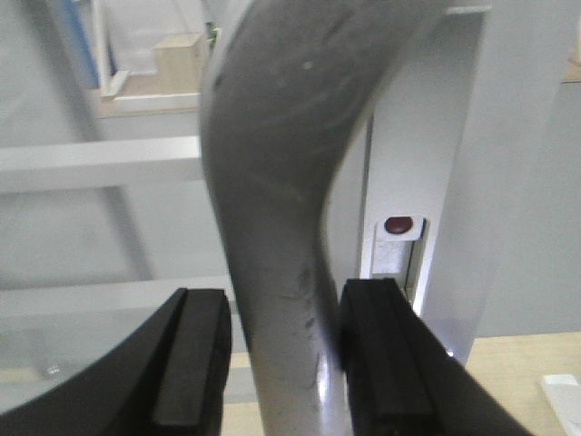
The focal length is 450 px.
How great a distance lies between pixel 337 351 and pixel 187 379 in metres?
0.041

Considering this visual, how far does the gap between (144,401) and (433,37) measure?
0.509 feet

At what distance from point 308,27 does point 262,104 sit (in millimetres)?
13

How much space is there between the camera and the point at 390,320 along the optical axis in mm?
95

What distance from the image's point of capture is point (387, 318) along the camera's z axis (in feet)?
0.315

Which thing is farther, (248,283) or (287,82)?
(248,283)

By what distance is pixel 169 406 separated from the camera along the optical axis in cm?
7.7

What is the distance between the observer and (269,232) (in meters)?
0.086

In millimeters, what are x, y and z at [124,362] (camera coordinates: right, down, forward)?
(-28, 29, 80)

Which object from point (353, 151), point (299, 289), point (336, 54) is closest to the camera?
point (336, 54)

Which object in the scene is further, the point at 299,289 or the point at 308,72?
the point at 299,289

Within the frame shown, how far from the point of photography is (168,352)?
0.089 meters

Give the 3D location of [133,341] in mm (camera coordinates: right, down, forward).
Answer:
(-29, 28, 89)

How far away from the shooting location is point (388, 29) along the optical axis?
0.064 meters

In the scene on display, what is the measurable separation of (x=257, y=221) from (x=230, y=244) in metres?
0.011

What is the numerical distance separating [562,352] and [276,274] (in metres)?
1.279

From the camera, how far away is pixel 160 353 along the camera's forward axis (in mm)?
86

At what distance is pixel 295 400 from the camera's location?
118mm

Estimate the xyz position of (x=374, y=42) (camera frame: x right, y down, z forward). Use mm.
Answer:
(14, -23, 65)

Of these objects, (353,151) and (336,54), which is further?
(353,151)

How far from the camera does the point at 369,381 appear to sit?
81 millimetres

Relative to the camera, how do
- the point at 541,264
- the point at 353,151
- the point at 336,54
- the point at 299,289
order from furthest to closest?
1. the point at 541,264
2. the point at 353,151
3. the point at 299,289
4. the point at 336,54
